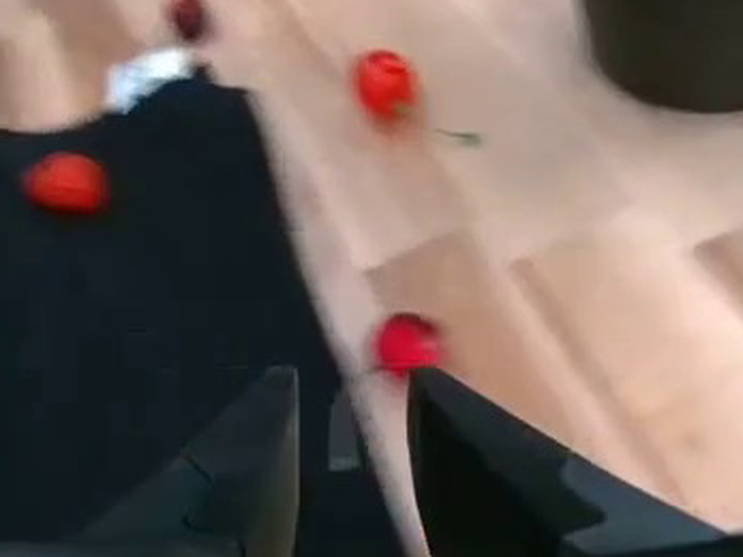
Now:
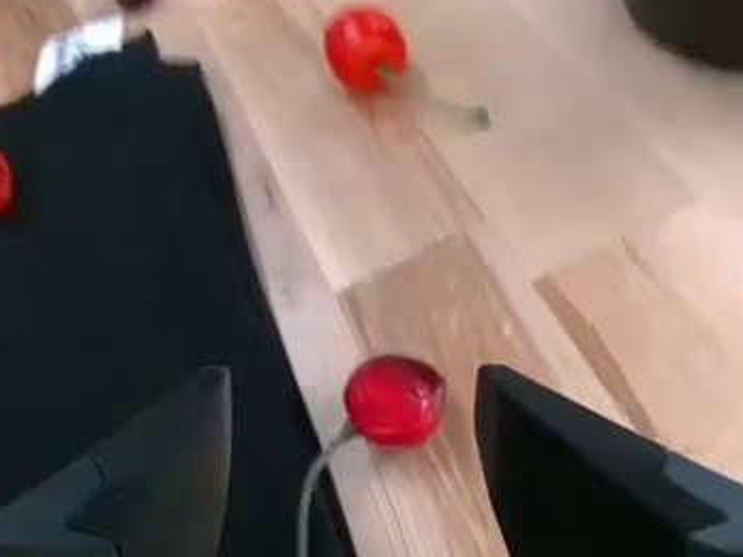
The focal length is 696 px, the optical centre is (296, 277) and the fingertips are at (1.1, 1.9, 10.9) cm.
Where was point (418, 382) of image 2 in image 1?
[425, 331]
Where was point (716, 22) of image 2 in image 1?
[655, 69]
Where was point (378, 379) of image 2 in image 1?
[394, 329]
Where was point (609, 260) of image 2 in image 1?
[566, 247]
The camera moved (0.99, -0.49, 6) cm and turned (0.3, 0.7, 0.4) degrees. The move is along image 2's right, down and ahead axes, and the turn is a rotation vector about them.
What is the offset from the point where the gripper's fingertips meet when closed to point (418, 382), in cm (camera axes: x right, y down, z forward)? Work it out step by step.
Match in image 1: (425, 331)
Lens distortion: small
With the camera's turn undone = (425, 331) rotated by (-0.3, -0.7, -0.4) degrees = (417, 334)
Shift in y = 334 − 382 = -48 px
Pixels from centre = 334 − 277 = 57 px
Depth = (focal length × move down − pixels from centre × move ahead) ÷ shift = (696 × (-0.49) − 57 × 6) ÷ (-48) = (-341.04 − 342) ÷ (-48) = -683.04 ÷ (-48) = 14.2 cm
Right of the camera = (x − centre x) × depth ÷ focal length = (418 − 296) × 14.2 ÷ 696 = 2.5 cm
Down from the camera = (y − centre y) × depth ÷ focal length = (382 − 277) × 14.2 ÷ 696 = 2.1 cm
From the fingertips = (right, down, depth) − fingertips = (2.5, 2.1, 14.2) − (1.1, 1.9, 10.9) = (1.4, 0.2, 3.3) cm
Between the fingers? no
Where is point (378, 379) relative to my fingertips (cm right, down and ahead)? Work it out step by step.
Match in image 1: (394, 329)
Lens distortion: small
With the camera's turn undone = (394, 329) rotated by (-0.3, -0.7, -0.4) degrees = (386, 332)
Shift in y = 332 − 379 = -47 px
Pixels from centre = 332 − 277 = 55 px
Depth = (focal length × move down − pixels from centre × move ahead) ÷ shift = (696 × (-0.49) − 55 × 6) ÷ (-47) = (-341.04 − 330) ÷ (-47) = -671.04 ÷ (-47) = 14.3 cm
Right of the camera = (x − centre x) × depth ÷ focal length = (378 − 296) × 14.3 ÷ 696 = 1.7 cm
Down from the camera = (y − centre y) × depth ÷ focal length = (379 − 277) × 14.3 ÷ 696 = 2.1 cm
From the fingertips = (right, down, depth) − fingertips = (1.7, 2.1, 14.3) − (1.1, 1.9, 10.9) = (0.6, 0.2, 3.4) cm
Between the fingers? no
